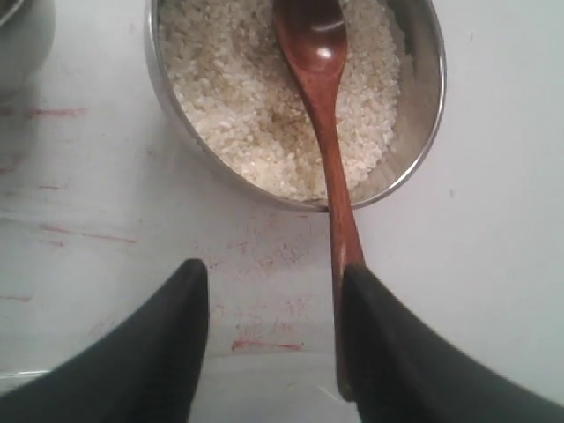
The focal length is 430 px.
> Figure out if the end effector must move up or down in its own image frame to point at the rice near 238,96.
up
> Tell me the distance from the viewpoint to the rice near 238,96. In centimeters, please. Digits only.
19
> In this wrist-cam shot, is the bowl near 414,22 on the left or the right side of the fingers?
right
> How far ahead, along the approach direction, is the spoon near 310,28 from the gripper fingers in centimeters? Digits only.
11
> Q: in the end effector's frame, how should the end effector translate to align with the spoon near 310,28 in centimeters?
right by 2 / up by 7
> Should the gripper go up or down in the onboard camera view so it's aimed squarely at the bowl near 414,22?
up
